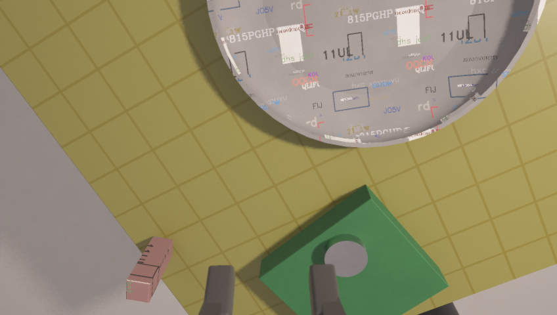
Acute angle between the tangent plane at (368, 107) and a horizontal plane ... 17°
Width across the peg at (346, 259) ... 0.037 metres
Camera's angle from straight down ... 21°
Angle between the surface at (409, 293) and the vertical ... 90°
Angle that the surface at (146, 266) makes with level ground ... 90°
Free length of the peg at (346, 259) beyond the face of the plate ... 0.011 metres
